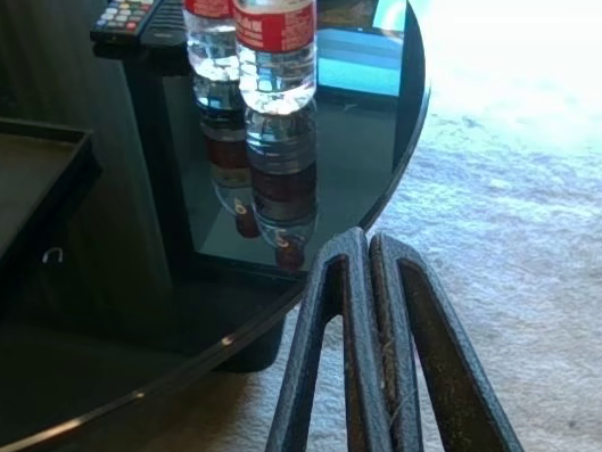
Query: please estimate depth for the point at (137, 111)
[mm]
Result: 650 millimetres.
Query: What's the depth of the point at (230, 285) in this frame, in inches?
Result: 19.3 inches.
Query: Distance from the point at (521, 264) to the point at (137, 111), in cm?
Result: 68.3 centimetres.
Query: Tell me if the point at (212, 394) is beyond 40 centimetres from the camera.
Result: Yes.
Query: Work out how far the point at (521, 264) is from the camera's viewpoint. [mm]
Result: 1110 millimetres.
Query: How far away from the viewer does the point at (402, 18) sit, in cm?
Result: 75.9 centimetres.
